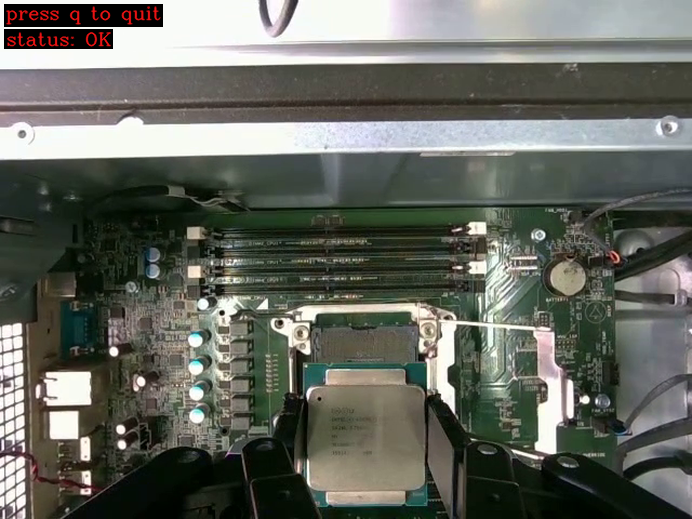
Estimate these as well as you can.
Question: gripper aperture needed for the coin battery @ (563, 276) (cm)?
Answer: About 2.3 centimetres across.

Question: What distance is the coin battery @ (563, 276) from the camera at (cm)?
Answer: It's about 23.6 centimetres away.

